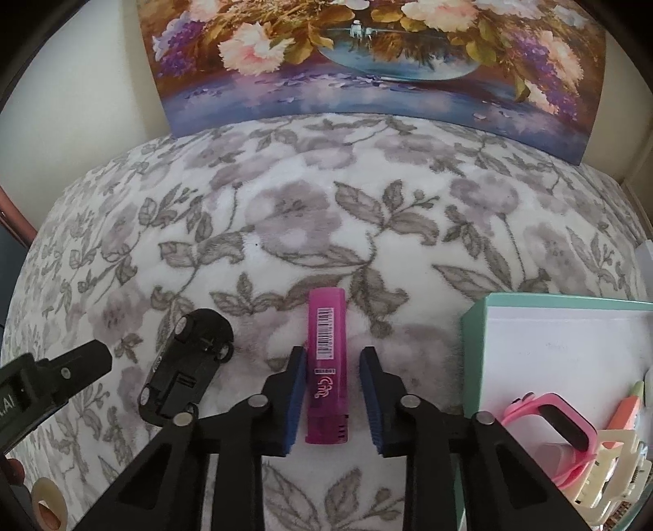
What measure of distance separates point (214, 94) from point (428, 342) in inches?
13.57

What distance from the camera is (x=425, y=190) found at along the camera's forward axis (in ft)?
0.56

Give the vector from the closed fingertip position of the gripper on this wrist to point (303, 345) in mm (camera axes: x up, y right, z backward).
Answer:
(5, -16, -2)

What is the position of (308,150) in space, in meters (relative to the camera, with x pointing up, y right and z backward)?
(0.124, -0.021, -0.203)

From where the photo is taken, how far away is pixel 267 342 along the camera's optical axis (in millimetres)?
133

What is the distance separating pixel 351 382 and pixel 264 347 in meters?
0.05

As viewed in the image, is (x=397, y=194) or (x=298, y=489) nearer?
(x=298, y=489)

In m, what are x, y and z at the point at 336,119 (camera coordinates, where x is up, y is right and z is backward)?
(0.182, 0.005, -0.227)

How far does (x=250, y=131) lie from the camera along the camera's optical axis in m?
0.23

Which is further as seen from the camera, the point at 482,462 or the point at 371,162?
the point at 371,162

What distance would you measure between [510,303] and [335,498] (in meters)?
0.14

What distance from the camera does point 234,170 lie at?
0.663 ft

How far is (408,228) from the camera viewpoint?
0.517ft

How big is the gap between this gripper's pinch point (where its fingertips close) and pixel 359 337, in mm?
18

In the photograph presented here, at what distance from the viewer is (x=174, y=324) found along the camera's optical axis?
141 millimetres

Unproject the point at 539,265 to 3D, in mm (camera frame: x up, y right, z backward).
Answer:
(16, 155, -138)

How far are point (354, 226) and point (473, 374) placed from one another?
115 mm

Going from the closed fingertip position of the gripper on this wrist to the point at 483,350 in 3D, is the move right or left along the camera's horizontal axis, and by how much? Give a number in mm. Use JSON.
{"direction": "right", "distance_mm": 65}

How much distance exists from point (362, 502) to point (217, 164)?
293mm

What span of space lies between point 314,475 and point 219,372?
0.08 metres

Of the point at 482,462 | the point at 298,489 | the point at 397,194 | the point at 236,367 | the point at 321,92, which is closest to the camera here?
the point at 482,462

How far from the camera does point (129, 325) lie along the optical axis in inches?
5.68

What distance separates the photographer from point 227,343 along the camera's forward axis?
125 mm

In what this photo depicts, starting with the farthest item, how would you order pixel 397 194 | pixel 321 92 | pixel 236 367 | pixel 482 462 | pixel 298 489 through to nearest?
pixel 321 92 > pixel 397 194 > pixel 236 367 > pixel 298 489 > pixel 482 462

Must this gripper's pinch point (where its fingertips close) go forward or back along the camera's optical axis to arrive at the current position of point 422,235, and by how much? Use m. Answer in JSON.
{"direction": "forward", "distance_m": 0.026}

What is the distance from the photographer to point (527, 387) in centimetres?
10.5

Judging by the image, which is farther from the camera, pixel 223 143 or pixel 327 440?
pixel 223 143
